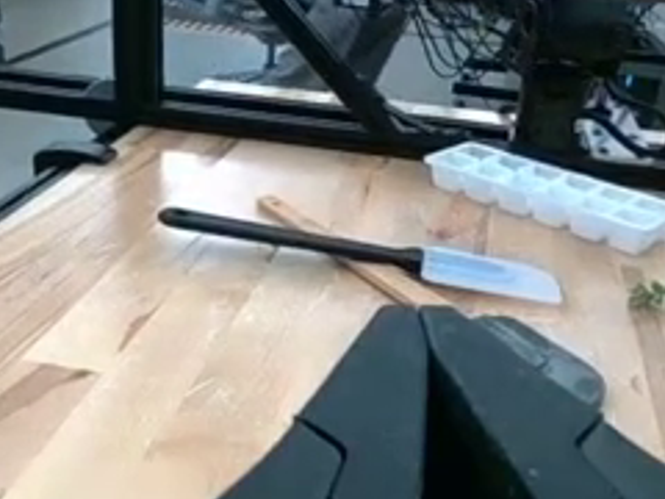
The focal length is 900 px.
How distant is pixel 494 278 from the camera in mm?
548

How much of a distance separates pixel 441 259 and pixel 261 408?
18.2 cm

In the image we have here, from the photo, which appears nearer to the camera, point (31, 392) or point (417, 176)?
point (31, 392)

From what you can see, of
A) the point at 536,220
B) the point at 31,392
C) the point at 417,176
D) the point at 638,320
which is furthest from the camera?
the point at 417,176

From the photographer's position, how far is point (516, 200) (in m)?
0.668

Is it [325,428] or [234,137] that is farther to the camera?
[234,137]

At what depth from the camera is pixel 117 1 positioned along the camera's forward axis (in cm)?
76.2

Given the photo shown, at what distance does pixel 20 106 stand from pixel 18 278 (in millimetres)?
351

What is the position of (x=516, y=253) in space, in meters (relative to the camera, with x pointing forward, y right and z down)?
(0.601, 0.122, 0.002)

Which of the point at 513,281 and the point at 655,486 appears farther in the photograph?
the point at 513,281

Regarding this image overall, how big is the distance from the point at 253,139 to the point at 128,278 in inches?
10.98

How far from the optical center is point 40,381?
43.1 centimetres

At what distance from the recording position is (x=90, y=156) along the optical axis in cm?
70.6

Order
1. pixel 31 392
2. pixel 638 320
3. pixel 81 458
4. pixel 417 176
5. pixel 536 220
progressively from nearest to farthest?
pixel 81 458, pixel 31 392, pixel 638 320, pixel 536 220, pixel 417 176

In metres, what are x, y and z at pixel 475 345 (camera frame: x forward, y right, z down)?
(0.094, 0.015, 0.010)

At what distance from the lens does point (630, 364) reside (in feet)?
1.580

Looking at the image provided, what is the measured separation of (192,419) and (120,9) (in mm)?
464

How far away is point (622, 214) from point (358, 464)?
59.7 cm

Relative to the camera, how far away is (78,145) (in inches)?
28.73

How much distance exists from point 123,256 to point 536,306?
251 mm

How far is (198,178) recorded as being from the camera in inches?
27.08

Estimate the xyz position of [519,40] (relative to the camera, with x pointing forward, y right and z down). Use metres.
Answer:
(0.738, 0.154, -0.172)

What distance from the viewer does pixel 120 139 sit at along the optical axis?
2.488 ft
